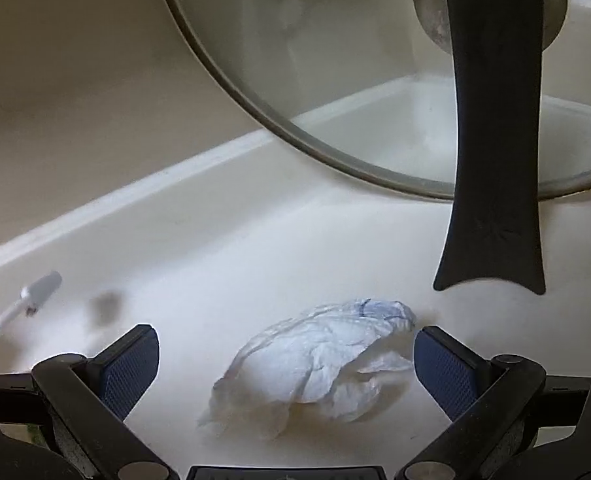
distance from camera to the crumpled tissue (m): 0.173
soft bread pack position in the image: Not in view.
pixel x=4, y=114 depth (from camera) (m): 0.222
